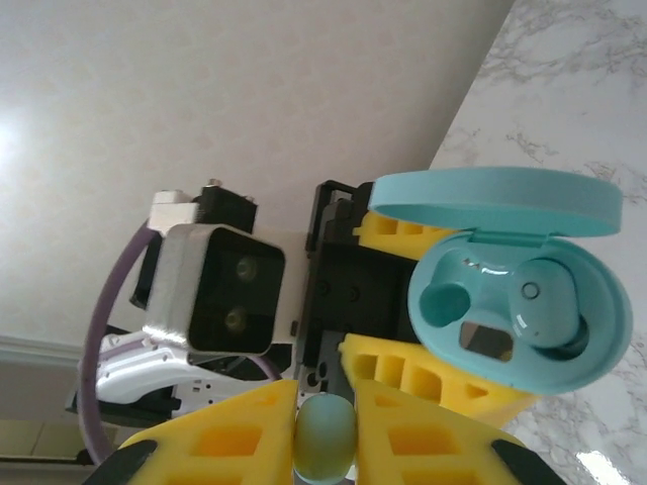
Input: Give the depth of the surface at (x=544, y=211) relative to the camera.
Output: Close to 7.6 cm.
Input: how far away is the surface at (x=287, y=421) from the camera in this shot
Output: The surface at (x=287, y=421) sits about 7.1 cm away.
Input: How far is the surface at (x=58, y=315) to the surface at (x=240, y=328)?
Output: approx 73.1 cm
Input: From where this photo was taken, how far away is the case near (x=526, y=340)?
Output: I'd say 9.9 cm.
Input: Which is nearest the camera out of the surface at (x=585, y=267) and the surface at (x=58, y=315)?
Output: The surface at (x=585, y=267) is closest.
Input: depth from camera for the surface at (x=240, y=328)
Output: 13.9 cm from the camera.
Input: Which is nearest the camera out of the surface at (x=120, y=346) and the surface at (x=402, y=150)?
Output: That's the surface at (x=120, y=346).
